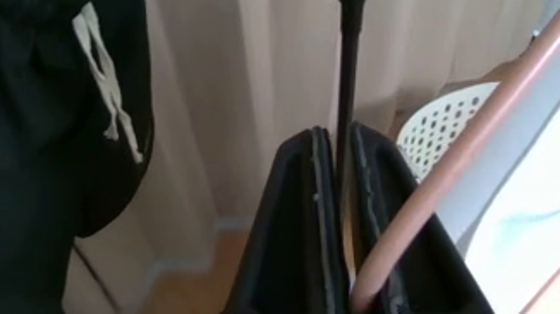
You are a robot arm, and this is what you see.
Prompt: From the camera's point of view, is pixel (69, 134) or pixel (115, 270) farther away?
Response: Pixel (115, 270)

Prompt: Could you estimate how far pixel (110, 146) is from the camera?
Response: Roughly 0.52 metres

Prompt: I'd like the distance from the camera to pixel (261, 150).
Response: Roughly 1.13 metres

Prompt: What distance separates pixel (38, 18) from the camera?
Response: Roughly 0.39 metres

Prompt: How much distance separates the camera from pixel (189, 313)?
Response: Roughly 1.26 metres

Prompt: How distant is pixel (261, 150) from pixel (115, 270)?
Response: Roughly 0.38 metres

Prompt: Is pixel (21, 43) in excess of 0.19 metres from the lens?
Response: Yes

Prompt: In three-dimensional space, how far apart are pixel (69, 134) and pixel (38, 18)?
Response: Roughly 0.11 metres

